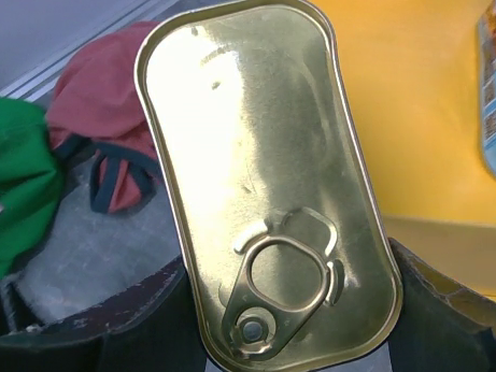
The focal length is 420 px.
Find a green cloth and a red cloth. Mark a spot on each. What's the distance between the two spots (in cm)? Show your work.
Green cloth: at (8, 161), depth ≈ 45.4 cm
Red cloth: at (96, 110), depth ≈ 46.8 cm
Offset across the image ≈ 10.8 cm
Depth offset = 46.8 − 45.4 = 1.4 cm
Distance = √(offset across the image² + depth offset²) = √(10.8² + 1.4²) = 10.9 cm
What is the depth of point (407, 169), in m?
0.180
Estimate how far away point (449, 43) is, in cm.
20.1
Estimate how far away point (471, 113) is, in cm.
19.1
